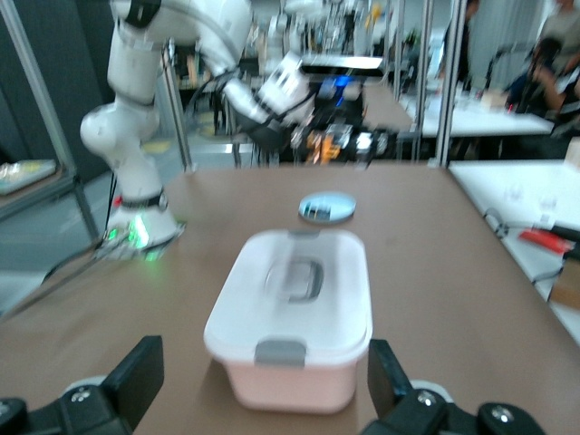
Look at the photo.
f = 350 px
end-effector offset to the orange switch - right: 6.5 cm; up: 12.5 cm; forward: 35.4 cm
the white lidded box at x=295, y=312 range from camera - 51.5 cm
the white lidded box side relative to gripper (left/right) - right
